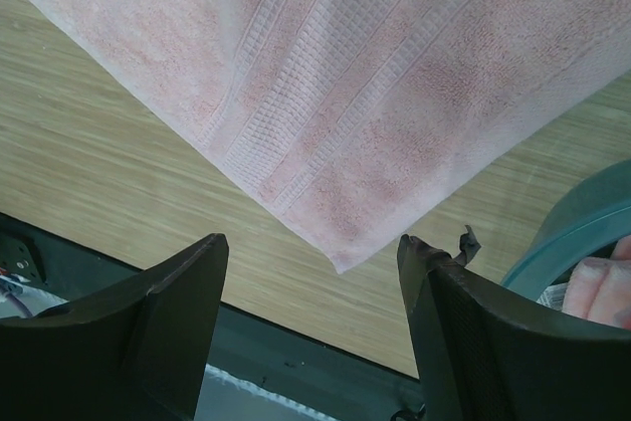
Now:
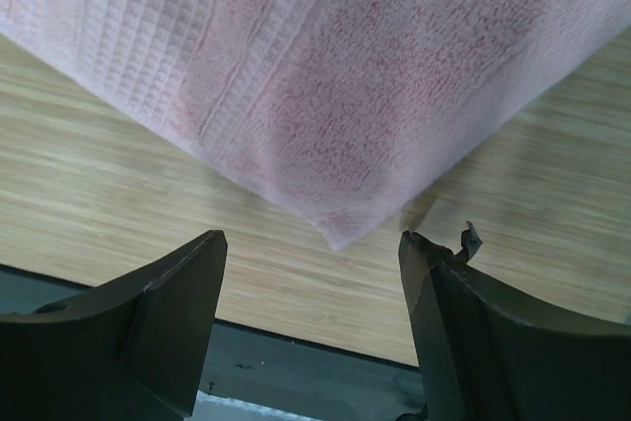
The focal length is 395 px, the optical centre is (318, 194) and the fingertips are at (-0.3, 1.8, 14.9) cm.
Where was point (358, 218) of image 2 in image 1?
[352, 256]
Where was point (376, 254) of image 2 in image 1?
[378, 285]
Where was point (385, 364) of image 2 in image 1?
[389, 371]
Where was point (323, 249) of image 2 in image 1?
[341, 277]
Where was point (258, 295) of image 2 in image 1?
[305, 308]
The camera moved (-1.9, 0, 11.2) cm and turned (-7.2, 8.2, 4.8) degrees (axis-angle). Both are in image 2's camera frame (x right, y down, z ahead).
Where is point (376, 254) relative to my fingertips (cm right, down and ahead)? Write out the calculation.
Match in image 1: (378, 285)
Lens distortion: small
Corrected for the turn = (378, 285) rotated by (7.2, -8.2, -4.8) degrees = (325, 230)
Parallax in x = 325 - 376 = -51 px
Pixels from centre = 325 - 318 = 7 px
Depth = (focal length * move right - pixels from centre * move ahead) / parallax = (395 * (-1.9) - 7 * 11.2) / (-51) = (-750.5 - 78.4) / (-51) = -828.9 / (-51) = 16.3 cm
Right of the camera = (x - centre x) * depth / focal length = (376 - 318) * 16.3 / 395 = 2.4 cm
Down from the camera = (y - centre y) * depth / focal length = (254 - 194) * 16.3 / 395 = 2.5 cm
Offset = (right, down, depth) - fingertips = (2.4, 2.5, 16.3) - (-0.3, 1.8, 14.9) = (2.7, 0.7, 1.4) cm
If I closed now, would that point be between the fingertips? maybe
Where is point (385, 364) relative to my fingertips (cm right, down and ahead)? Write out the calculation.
Match in image 1: (389, 371)
Lens distortion: small
Corrected for the turn = (389, 371) rotated by (7.2, -8.2, -4.8) degrees = (341, 308)
Parallax in y = 308 - 364 = -56 px
Pixels from centre = 308 - 194 = 114 px
Depth = (focal length * move down - pixels from centre * move ahead) / parallax = (395 * 0 - 114 * 11.2) / (-56) = (0 - 1276.8) / (-56) = -1276.8 / (-56) = 22.8 cm
Right of the camera = (x - centre x) * depth / focal length = (385 - 318) * 22.8 / 395 = 3.9 cm
Down from the camera = (y - centre y) * depth / focal length = (364 - 194) * 22.8 / 395 = 9.8 cm
Offset = (right, down, depth) - fingertips = (3.9, 9.8, 22.8) - (-0.3, 1.8, 14.9) = (4.2, 8.0, 7.9) cm
If I closed now, would that point be between the fingertips? no
